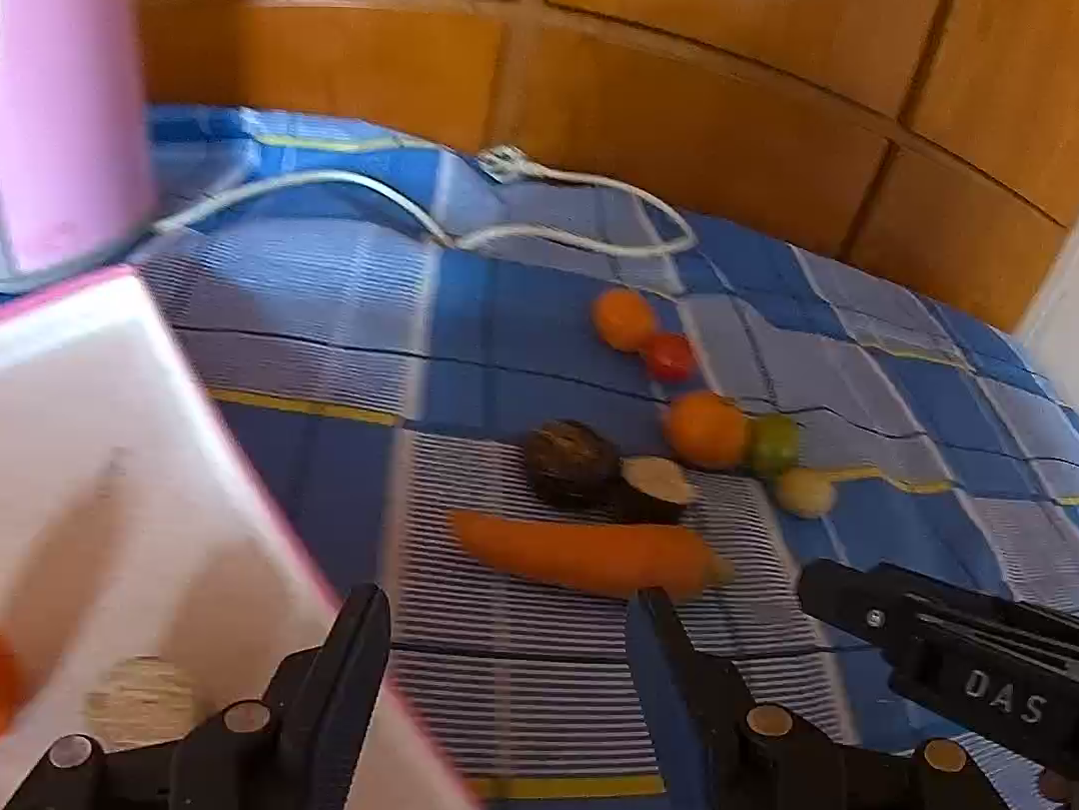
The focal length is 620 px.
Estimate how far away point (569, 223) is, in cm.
43.5
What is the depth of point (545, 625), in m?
0.209
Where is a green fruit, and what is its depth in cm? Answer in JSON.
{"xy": [774, 438], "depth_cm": 28.7}
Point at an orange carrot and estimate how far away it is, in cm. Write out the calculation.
Location: (580, 555)
Edge pixels: (588, 591), (593, 523)
Size in pixels = √((593 − 588)² + (591 − 523)²) = 68 px
True size ≈ 2.4 cm
Distance = focal length × true size / size in pixels = 620 × 2.4 / 68 = 21.9 cm
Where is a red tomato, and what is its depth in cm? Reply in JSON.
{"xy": [669, 356], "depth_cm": 33.0}
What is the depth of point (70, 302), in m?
0.247
